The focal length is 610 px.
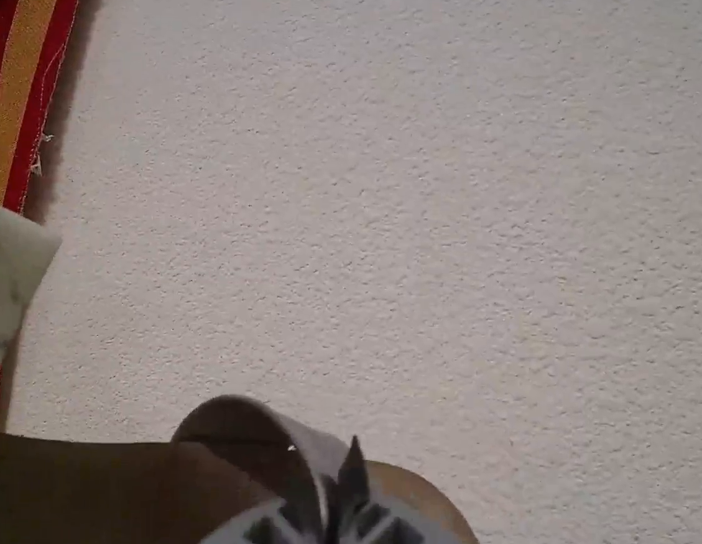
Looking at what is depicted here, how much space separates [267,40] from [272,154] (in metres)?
0.074

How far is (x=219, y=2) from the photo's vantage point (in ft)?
1.235

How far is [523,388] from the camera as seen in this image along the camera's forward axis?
0.239m

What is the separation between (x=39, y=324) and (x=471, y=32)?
1.026 feet

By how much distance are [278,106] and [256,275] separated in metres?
0.094

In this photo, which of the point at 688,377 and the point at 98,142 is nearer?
the point at 688,377

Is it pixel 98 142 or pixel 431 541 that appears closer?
pixel 431 541

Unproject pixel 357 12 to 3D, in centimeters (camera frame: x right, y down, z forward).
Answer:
(0.4, -13.9, 32.5)

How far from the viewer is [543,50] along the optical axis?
0.272m

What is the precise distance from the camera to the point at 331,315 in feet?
0.939

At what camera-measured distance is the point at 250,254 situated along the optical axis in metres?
0.316

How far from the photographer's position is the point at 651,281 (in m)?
0.228

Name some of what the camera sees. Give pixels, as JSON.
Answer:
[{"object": "thin grey heel strap", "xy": [301, 462]}]

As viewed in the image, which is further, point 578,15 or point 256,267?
point 256,267

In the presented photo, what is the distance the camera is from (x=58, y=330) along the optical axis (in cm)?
37.0

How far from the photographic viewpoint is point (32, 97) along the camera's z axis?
0.430m

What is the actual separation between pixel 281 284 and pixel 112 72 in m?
0.219

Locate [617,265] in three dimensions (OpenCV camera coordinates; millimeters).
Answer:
(105, -4, 236)
